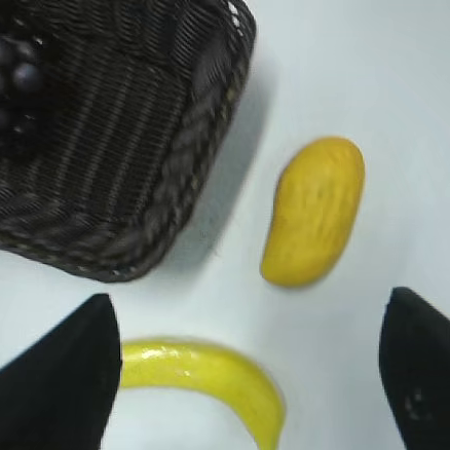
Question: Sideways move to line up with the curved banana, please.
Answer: left by 0.023 meters

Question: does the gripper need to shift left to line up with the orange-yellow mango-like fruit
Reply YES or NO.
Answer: NO

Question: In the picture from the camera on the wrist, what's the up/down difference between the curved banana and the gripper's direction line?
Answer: down by 0.160 meters

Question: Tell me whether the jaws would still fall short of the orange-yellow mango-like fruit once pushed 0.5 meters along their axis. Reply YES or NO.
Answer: NO

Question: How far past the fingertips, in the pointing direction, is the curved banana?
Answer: around 0.168 meters

